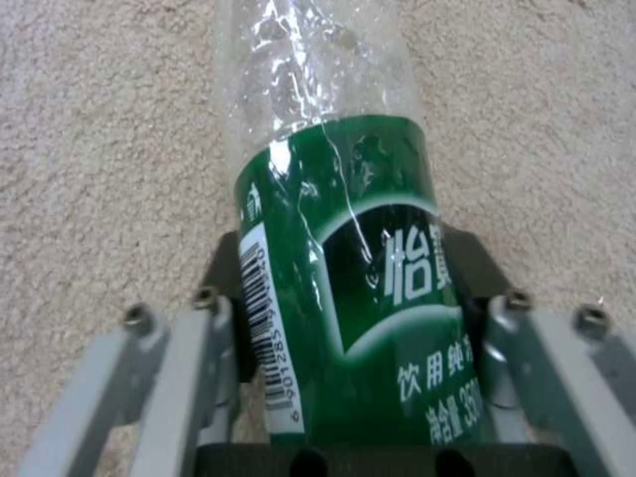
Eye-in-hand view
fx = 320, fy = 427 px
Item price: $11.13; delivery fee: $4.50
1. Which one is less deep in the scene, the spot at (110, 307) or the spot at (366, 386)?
Pretty sure it's the spot at (366, 386).
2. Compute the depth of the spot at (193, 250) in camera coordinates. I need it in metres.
The depth is 0.164 metres.
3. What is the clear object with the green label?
It is a plastic bottle of drinking water.
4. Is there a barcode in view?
Yes, there is a barcode in view.
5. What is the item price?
$11.13
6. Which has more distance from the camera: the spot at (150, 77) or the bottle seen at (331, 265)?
It's the spot at (150, 77).
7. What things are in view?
A bottle, a gripper and carpet.
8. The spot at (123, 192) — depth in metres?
Around 0.166 metres.
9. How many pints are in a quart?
There are two pints in a quart.
